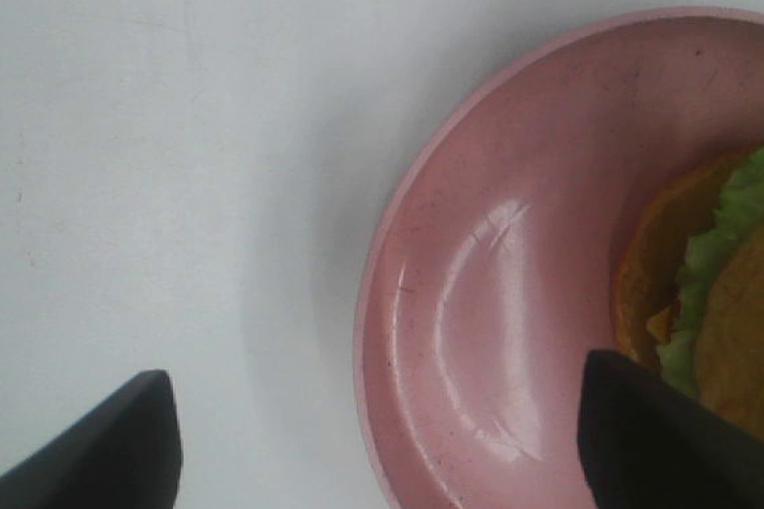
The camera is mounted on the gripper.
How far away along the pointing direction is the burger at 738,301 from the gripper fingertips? Still 4.9 centimetres.
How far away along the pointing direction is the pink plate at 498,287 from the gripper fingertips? Still 10.6 centimetres.
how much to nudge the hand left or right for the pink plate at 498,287 I'd say 4.8 centimetres to the right.
